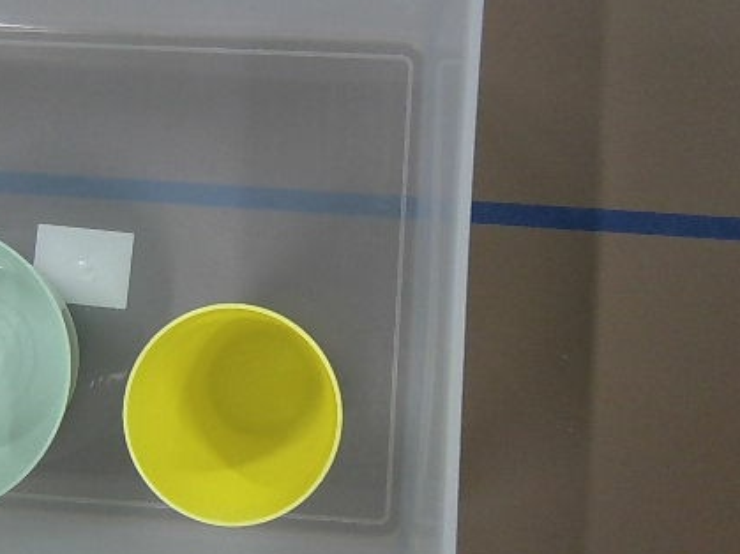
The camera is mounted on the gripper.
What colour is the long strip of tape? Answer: Dark blue
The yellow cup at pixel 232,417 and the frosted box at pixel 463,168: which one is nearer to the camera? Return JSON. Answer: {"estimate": "frosted box"}
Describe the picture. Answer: Seen from above, a clear plastic bin holds a yellow cup, part of a pale green round container and a small white square, on a brown surface with a blue stripe.
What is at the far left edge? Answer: It is a round, pale green dish or bowl, partly cut off by the frame.
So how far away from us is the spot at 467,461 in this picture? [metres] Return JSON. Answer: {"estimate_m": 0.368}
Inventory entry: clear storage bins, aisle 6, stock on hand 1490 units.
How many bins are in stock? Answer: There are 1490 units in stock.
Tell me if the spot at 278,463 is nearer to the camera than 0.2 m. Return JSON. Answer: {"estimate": false}
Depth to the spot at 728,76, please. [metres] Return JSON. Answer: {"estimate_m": 0.370}
